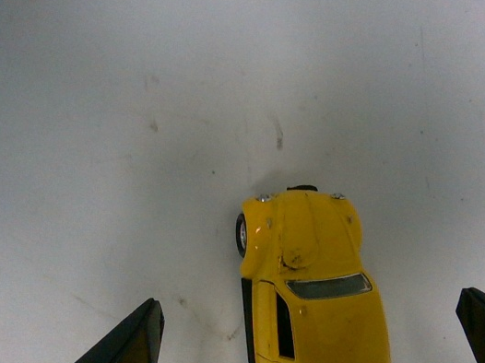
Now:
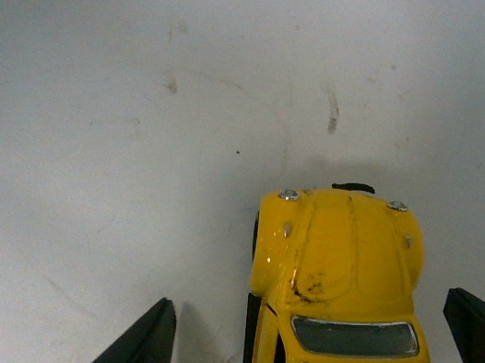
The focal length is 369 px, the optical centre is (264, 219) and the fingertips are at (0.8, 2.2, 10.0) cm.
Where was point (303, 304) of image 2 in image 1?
[291, 272]
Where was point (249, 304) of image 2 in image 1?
[243, 286]
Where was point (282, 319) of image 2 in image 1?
[279, 284]
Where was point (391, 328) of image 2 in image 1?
[351, 278]
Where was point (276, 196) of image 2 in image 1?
[254, 200]
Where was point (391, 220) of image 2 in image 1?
[336, 206]
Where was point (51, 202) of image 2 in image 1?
[66, 230]
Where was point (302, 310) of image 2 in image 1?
[291, 276]
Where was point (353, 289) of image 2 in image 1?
[321, 256]
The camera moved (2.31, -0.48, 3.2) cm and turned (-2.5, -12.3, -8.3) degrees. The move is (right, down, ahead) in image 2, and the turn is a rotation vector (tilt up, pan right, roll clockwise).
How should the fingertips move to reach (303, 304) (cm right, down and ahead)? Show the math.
In image 1: (291, 272)
Lens distortion: small
Corrected for the turn = (291, 272) rotated by (2.5, 12.3, 8.3) degrees = (365, 267)
Parallax in x = 365 − 303 = 62 px
Pixels from centre = 365 − 264 = 101 px
Depth = (focal length × move right − pixels from centre × move ahead) ÷ parallax = (369 × 2.31 − 101 × 3.2) ÷ 62 = (852.39 − 323.2) ÷ 62 = 529.19 ÷ 62 = 8.5 cm
Right of the camera = (x − centre x) × depth ÷ focal length = (303 − 264) × 8.5 ÷ 369 = 0.9 cm
Down from the camera = (y − centre y) × depth ÷ focal length = (304 − 219) × 8.5 ÷ 369 = 2.0 cm
From the fingertips = (right, down, depth) − fingertips = (0.9, 2.0, 8.5) − (0.8, 2.2, 10.0) = (0.1, -0.2, -1.5) cm
Between the fingers? yes
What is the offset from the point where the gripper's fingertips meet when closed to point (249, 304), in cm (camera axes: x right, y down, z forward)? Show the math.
In image 1: (243, 286)
Lens distortion: small
Corrected for the turn = (243, 286) rotated by (2.5, 12.3, 8.3) degrees = (314, 272)
Parallax in x = 314 − 249 = 65 px
Pixels from centre = 314 − 264 = 50 px
Depth = (focal length × move right − pixels from centre × move ahead) ÷ parallax = (369 × 2.31 − 50 × 3.2) ÷ 65 = (852.39 − 160) ÷ 65 = 692.39 ÷ 65 = 10.7 cm
Right of the camera = (x − centre x) × depth ÷ focal length = (249 − 264) × 10.7 ÷ 369 = -0.4 cm
Down from the camera = (y − centre y) × depth ÷ focal length = (304 − 219) × 10.7 ÷ 369 = 2.5 cm
From the fingertips = (right, down, depth) − fingertips = (-0.4, 2.5, 10.7) − (0.8, 2.2, 10.0) = (-1.2, 0.3, 0.7) cm
Between the fingers? yes
